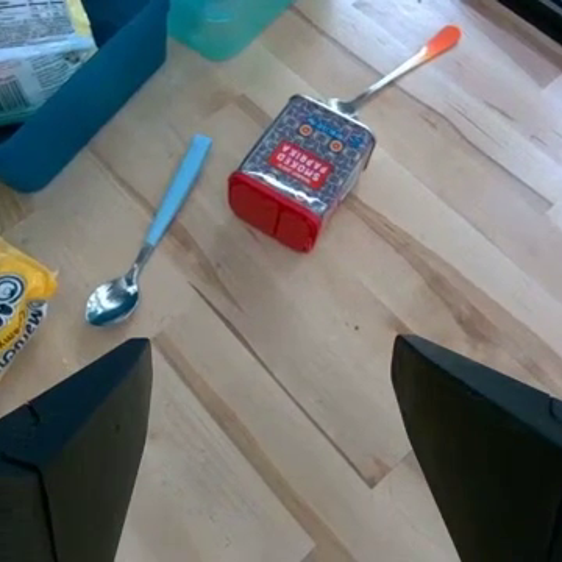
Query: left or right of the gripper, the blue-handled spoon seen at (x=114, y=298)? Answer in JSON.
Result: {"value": "left"}
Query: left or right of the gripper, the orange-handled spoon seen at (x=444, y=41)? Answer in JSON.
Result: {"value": "right"}
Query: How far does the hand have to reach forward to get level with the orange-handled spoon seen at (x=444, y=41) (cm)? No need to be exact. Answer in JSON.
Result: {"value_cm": 36}
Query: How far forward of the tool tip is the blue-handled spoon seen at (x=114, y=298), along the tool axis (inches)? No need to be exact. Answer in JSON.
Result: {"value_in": 8}
